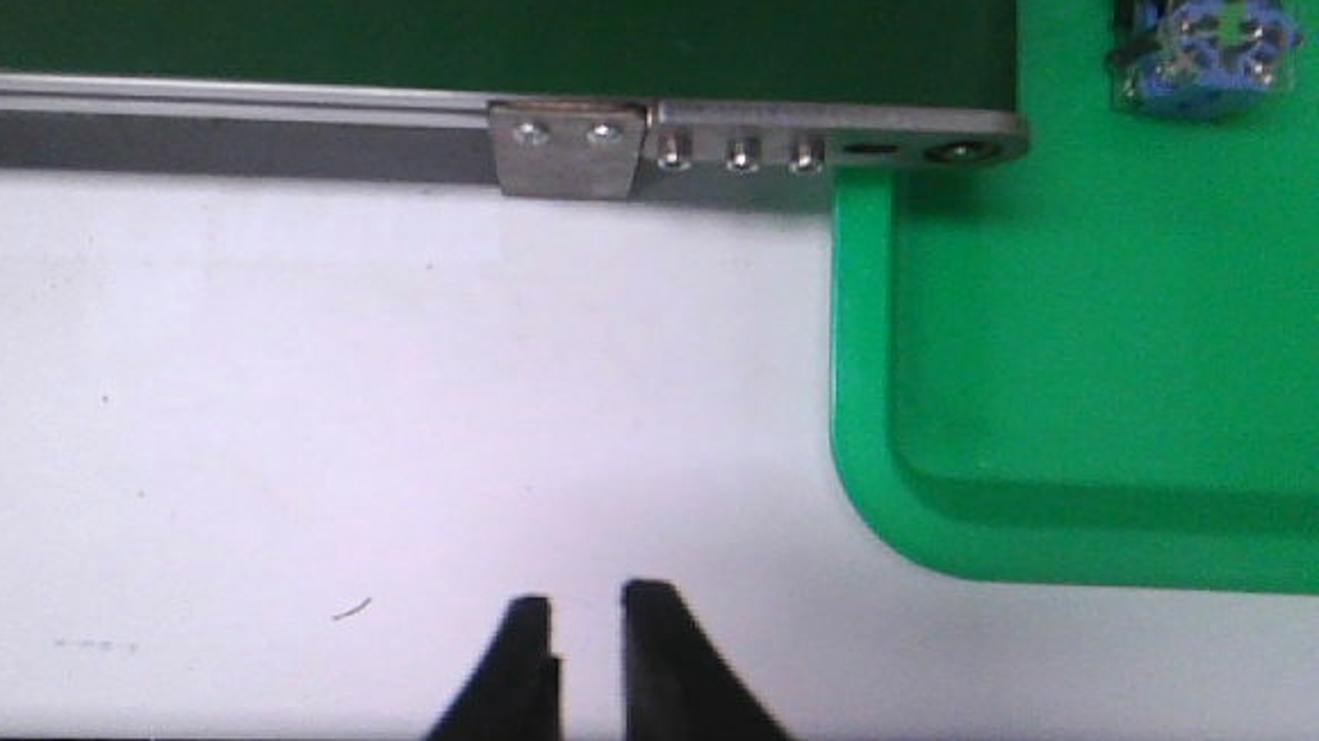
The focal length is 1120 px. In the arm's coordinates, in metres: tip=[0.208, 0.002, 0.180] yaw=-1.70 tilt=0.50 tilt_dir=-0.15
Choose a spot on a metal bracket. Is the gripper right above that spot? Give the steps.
Metal bracket: pixel (556, 147)
Where the gripper would land: (611, 678)
Offset right in the picture ≈ -0.008 m
Offset up in the picture ≈ 0.100 m
Picture right, in the arm's axes = (cos(yaw), sin(yaw)) = (cos(-1.70), sin(-1.70)) = (-0.129, -0.992)
Picture up, in the arm's axes = (-sin(yaw), cos(yaw)) = (0.992, -0.129)
Move = offset right × picture right + offset up × picture up = -0.008 × (-0.129, -0.992) + 0.100 × (0.992, -0.129) = (0.100, -0.005) m
Target = tip + move = (0.208, 0.002) + (0.100, -0.005) = (0.308, -0.003) m
Distance to move = √(0.100² + (-0.005)²) = 0.100 m
Lined up (within 0.02 m)? 0.100 ≥ 0.02, so no
